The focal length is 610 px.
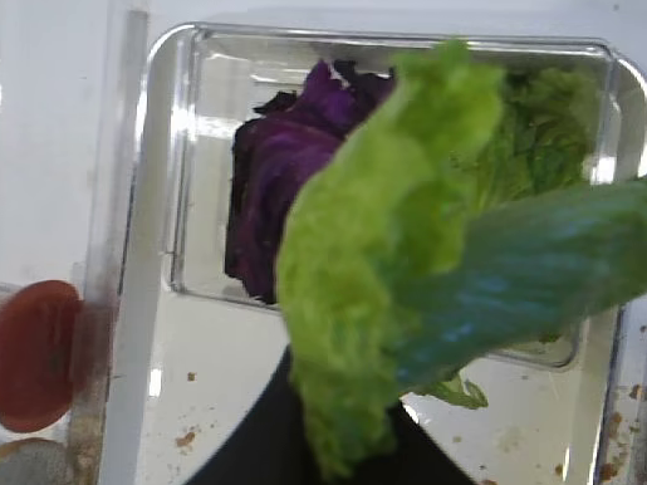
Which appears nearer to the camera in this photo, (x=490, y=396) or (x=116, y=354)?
(x=490, y=396)

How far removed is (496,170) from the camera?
0.850 feet

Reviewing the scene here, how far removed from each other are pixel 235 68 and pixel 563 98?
0.574 feet

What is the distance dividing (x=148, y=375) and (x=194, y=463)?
5.7 cm

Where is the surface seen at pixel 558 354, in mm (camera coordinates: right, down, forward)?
(111, 53, 293)

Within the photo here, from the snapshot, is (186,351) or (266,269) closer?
(266,269)

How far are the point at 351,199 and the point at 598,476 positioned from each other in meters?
0.27

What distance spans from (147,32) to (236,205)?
128 mm

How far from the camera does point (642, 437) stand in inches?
11.16

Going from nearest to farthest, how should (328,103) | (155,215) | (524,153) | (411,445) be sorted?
(411,445) < (524,153) < (328,103) < (155,215)

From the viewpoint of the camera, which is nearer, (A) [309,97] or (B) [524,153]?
(B) [524,153]

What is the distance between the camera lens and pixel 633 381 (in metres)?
0.28

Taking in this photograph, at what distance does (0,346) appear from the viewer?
1.047ft

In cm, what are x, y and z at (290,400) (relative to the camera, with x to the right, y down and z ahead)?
(-0.5, 2.4, 9.4)

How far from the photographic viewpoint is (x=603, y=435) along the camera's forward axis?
0.942 feet

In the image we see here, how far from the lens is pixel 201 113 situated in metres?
0.35

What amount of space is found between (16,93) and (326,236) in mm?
378

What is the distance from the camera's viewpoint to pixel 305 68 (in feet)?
1.06

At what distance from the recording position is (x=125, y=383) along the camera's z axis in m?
0.37

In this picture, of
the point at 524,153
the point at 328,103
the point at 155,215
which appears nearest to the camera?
the point at 524,153

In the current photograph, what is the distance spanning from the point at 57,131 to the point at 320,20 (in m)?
0.18

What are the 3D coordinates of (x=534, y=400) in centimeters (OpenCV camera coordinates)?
(10.2, 7.6, 29.8)

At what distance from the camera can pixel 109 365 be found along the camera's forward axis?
361mm
